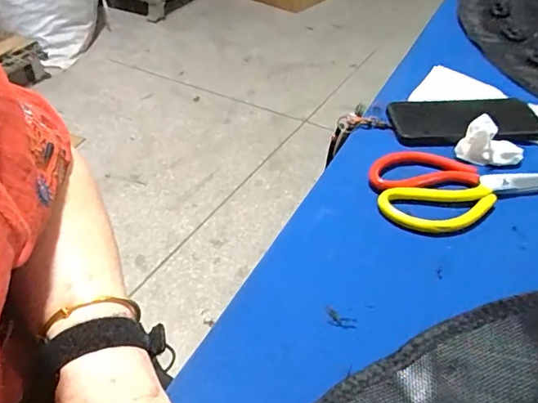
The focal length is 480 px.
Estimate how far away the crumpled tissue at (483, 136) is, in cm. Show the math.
Opposite edges: (454, 150), (523, 150)
Real size ≈ 7.2 cm
Size in pixels = 523 - 454 = 69 px
Depth = focal length × real size / size in pixels = 480 × 7.2 / 69 = 50.1 cm
